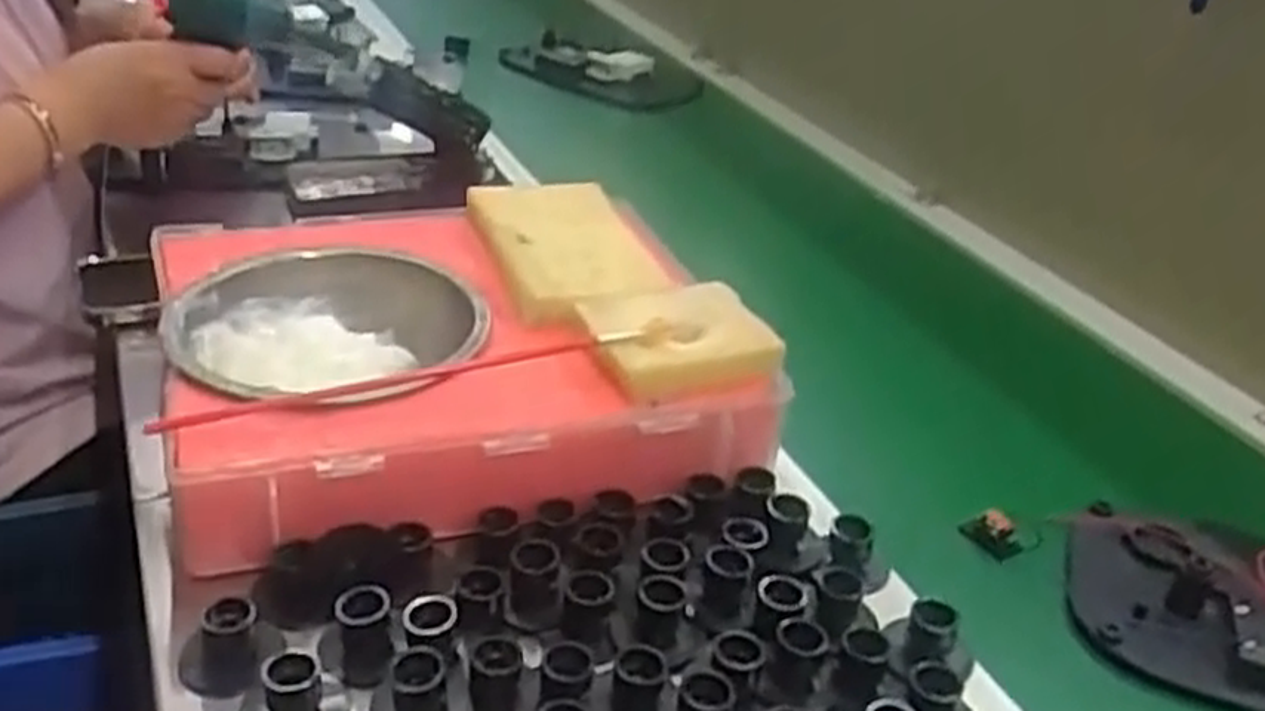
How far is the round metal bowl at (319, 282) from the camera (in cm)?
61.6
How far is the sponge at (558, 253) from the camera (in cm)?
65.6
